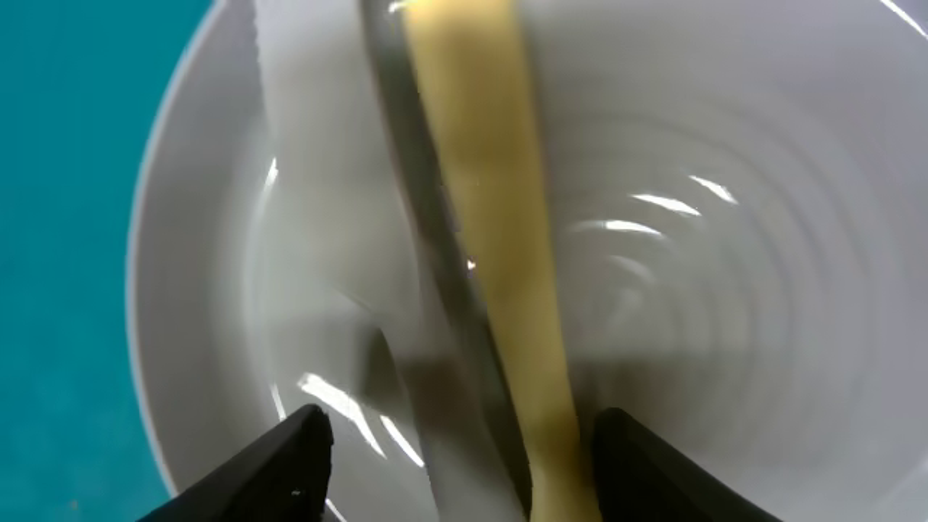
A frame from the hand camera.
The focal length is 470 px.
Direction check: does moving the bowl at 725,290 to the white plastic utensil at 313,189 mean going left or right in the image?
Left.

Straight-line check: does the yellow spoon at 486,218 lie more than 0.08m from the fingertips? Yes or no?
No.

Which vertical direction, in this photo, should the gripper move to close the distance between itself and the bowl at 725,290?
Up.

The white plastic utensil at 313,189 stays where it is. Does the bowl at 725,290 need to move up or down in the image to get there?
Up.

